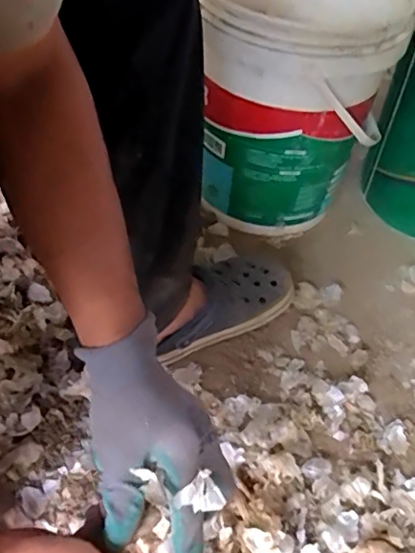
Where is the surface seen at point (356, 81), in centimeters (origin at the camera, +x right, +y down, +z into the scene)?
(18.3, -23.9, 65.6)

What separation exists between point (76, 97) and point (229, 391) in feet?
1.390

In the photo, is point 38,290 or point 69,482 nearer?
point 69,482

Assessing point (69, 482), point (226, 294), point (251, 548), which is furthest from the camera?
point (226, 294)

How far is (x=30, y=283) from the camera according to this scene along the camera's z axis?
753 millimetres

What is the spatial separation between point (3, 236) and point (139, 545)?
562 mm

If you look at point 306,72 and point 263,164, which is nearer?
point 306,72

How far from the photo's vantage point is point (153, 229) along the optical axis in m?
0.573

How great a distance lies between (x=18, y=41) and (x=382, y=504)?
57.7 cm

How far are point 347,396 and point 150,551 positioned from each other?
39.1cm

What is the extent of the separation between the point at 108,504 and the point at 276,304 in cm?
40.6

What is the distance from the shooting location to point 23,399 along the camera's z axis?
0.634 meters

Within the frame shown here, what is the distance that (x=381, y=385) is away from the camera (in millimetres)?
701

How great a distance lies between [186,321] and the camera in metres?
0.680

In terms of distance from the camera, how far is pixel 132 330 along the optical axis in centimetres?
39.8

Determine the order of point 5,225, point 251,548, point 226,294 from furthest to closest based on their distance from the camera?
point 5,225 → point 226,294 → point 251,548

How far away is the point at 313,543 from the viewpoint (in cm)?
56.1

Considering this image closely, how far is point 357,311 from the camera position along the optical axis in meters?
0.772

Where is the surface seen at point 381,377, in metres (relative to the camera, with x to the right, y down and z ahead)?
(0.233, 0.135, 0.709)

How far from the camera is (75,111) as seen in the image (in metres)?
0.394

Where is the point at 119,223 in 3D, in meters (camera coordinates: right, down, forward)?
(-0.068, -0.041, 0.413)

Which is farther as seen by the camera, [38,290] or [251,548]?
[38,290]

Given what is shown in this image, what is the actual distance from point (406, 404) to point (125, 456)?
0.456 metres
